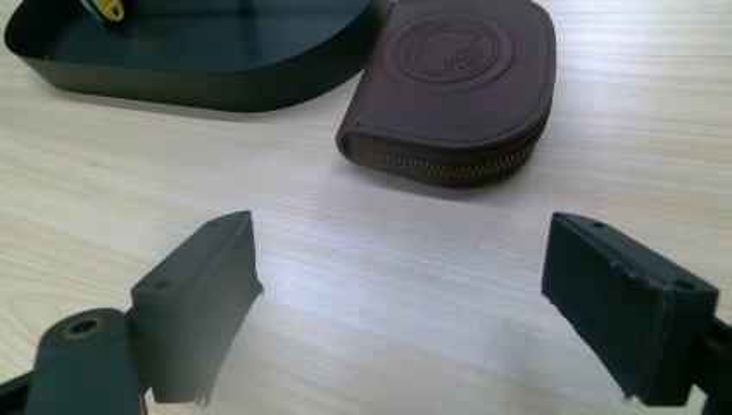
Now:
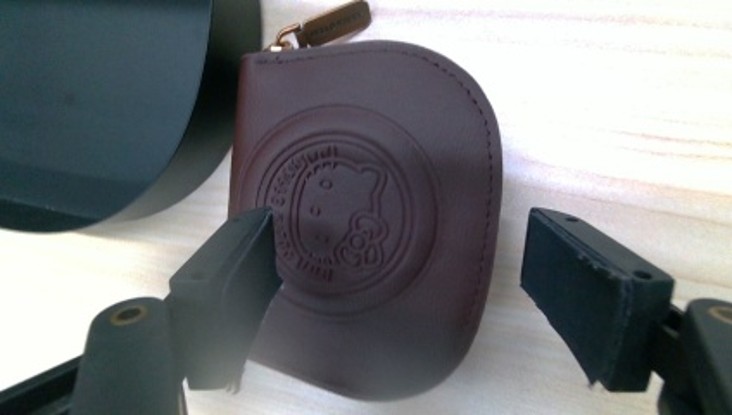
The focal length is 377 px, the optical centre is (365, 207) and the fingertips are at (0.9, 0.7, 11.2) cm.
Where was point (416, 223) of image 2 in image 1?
[501, 52]
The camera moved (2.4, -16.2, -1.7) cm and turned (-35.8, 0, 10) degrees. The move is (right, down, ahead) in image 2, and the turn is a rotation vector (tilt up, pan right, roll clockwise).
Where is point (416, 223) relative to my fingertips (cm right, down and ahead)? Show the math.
Match in image 1: (501, 52)
Lens distortion: small
Corrected for the turn = (501, 52) rotated by (35.8, 0, -10) degrees = (526, -453)
Disparity in y = -453 - 223 = -676 px
Pixels from centre = -453 - 207 = -660 px
Depth = (focal length * move down - pixels from centre * move ahead) / disparity = (377 * (-16.2) - (-660) * (-1.7)) / (-676) = (-6107.4 - 1122) / (-676) = -7229.4 / (-676) = 10.7 cm
Right of the camera = (x - centre x) * depth / focal length = (416 - 365) * 10.7 / 377 = 1.4 cm
Down from the camera = (y - centre y) * depth / focal length = (223 - 207) * 10.7 / 377 = 0.5 cm
Offset = (right, down, depth) - fingertips = (1.4, 0.5, 10.7) - (0.9, 0.7, 11.2) = (0.5, -0.2, -0.5) cm
Would the fingertips close on that exact spot? yes
